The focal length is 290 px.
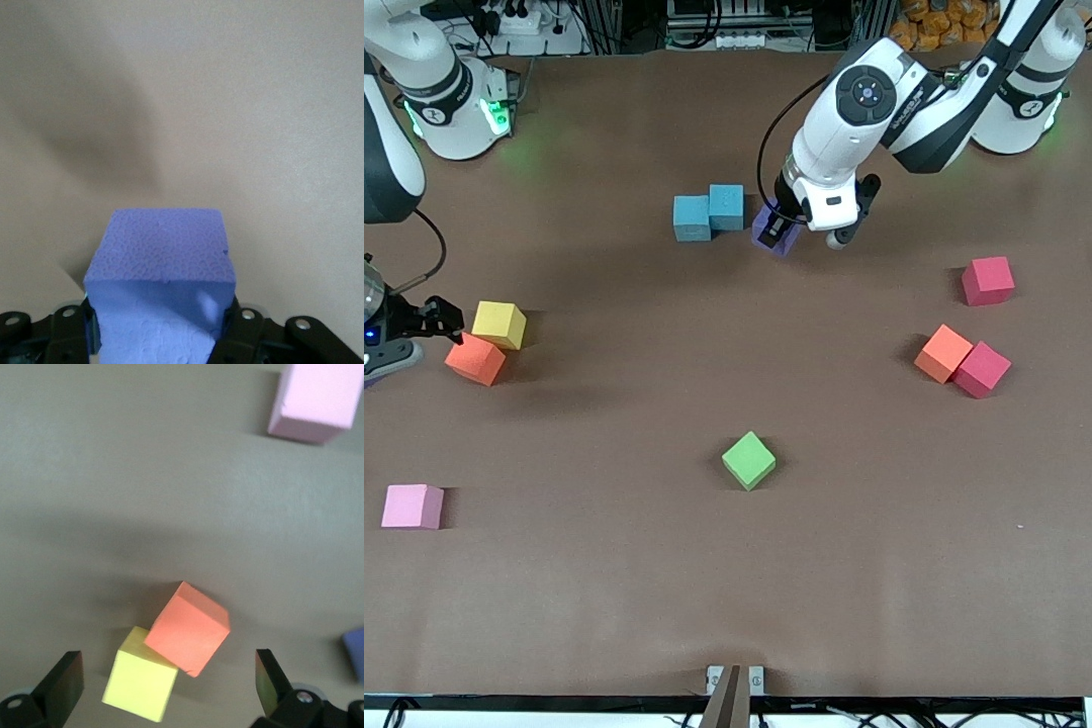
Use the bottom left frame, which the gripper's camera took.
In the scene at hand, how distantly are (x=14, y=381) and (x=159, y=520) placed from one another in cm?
22.1

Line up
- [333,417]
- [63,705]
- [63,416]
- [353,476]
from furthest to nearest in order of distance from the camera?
1. [63,416]
2. [353,476]
3. [333,417]
4. [63,705]

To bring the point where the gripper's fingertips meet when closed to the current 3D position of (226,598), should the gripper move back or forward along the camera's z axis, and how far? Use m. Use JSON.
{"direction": "forward", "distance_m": 0.165}

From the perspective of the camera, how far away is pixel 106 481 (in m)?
0.328

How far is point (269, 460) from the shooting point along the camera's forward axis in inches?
12.08

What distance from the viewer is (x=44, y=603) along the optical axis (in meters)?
0.354

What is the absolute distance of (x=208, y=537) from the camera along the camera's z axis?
32.3 cm

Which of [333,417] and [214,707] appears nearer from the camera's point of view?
[333,417]

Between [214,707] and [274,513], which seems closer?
[274,513]

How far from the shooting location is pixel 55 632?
1.169 feet

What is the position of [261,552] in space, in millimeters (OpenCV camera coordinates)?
(87, 8, 318)

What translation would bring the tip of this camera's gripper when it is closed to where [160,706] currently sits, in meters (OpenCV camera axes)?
(-0.014, 0.096, 0.121)

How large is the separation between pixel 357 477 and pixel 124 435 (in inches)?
9.90

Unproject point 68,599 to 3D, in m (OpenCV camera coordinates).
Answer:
(-0.134, 0.064, 0.350)

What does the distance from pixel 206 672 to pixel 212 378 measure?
0.325 m

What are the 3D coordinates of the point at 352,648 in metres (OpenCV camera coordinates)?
(0.178, 0.108, 0.300)

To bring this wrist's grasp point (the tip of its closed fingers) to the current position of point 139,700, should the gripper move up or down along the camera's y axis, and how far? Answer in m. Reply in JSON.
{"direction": "down", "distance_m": 0.091}

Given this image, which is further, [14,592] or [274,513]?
[14,592]

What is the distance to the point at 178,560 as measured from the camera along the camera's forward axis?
1.082 feet

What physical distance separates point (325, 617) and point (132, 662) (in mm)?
213

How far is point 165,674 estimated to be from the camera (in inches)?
11.02

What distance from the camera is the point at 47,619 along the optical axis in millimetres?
355

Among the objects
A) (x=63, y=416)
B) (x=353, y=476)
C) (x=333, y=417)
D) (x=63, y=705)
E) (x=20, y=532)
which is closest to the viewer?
(x=63, y=705)

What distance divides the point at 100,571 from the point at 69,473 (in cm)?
11.6

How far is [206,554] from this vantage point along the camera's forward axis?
0.326m

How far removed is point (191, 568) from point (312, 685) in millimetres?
193

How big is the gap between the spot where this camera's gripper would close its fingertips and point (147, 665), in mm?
131
